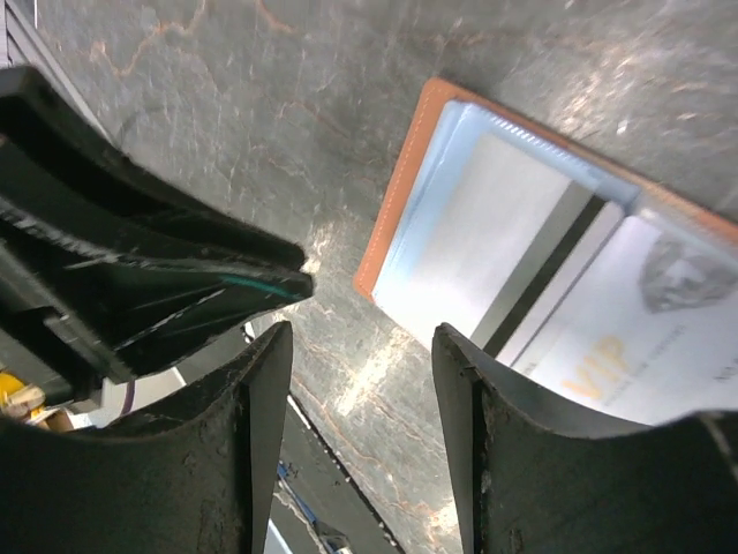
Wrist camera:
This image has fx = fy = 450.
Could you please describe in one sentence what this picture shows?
Black gripper fingers are held over a grey, marbled surface on which an open brown-edged holder with pale cards in clear sleeves is lying.

Depth of the point at x=134, y=102 from the viewer, in mm? Answer in a sentence.
The distance between the camera and the point at x=134, y=102 comes out to 345 millimetres.

Depth reading at the point at x=475, y=178, in mm? Answer in a sentence.
In this image, the depth of the point at x=475, y=178 is roughly 163 millimetres.

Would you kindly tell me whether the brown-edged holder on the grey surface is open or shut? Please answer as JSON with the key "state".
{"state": "open"}

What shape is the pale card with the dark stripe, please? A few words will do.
Flat and rectangular

What's the z-distance of the pale printed card near x=646, y=347 from the camera, in mm? Answer in a sentence.
The distance from the camera to the pale printed card near x=646, y=347 is 141 millimetres.

What's the range from the camera to the point at x=356, y=218, in mm? Answer in a sentence.
The camera sees the point at x=356, y=218 at a depth of 221 millimetres.

